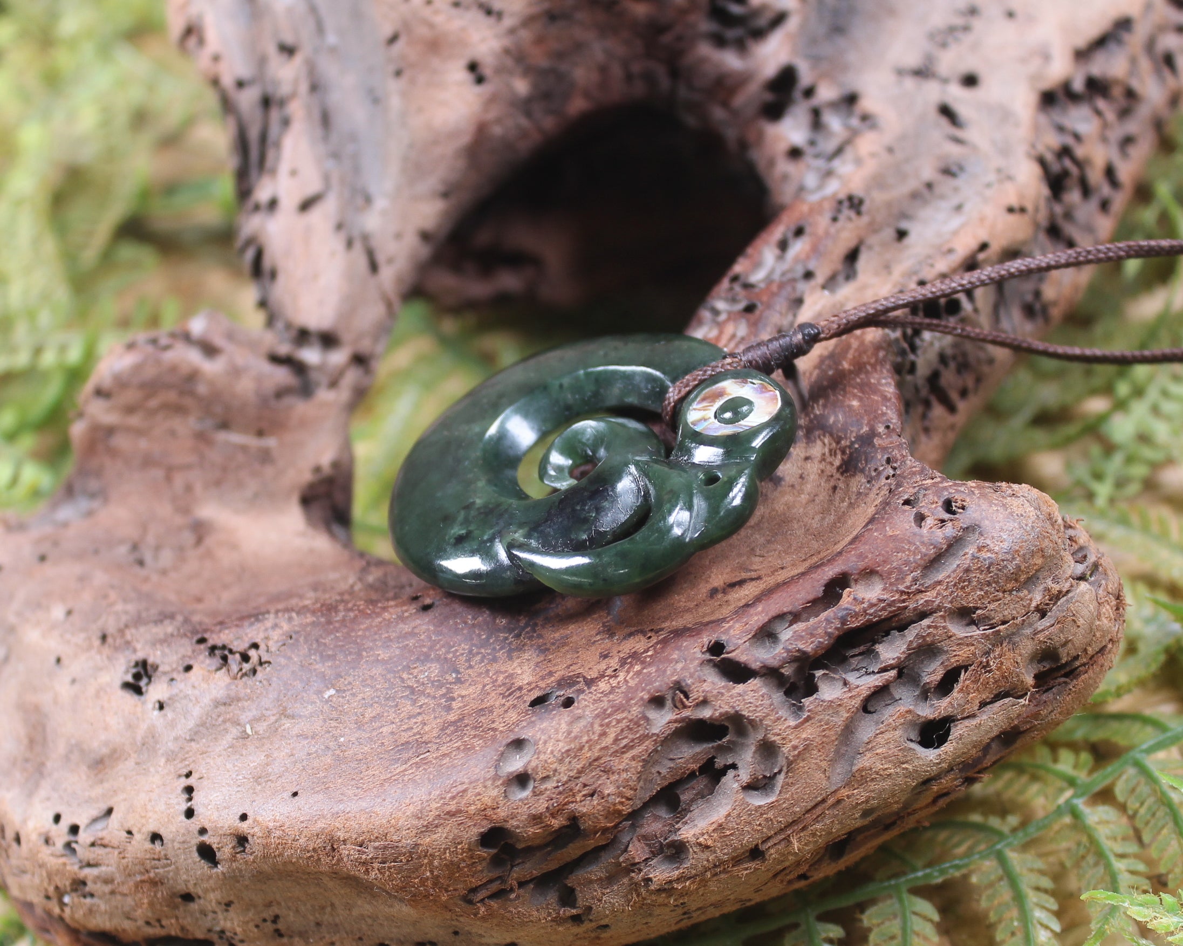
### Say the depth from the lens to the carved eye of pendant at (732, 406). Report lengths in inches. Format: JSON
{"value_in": 6.4}

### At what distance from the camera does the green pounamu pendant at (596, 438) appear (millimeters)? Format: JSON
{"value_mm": 168}

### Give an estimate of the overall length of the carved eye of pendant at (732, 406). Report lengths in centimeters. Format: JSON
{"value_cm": 1.0}

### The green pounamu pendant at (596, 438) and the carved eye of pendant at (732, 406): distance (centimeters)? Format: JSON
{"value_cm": 1.6}

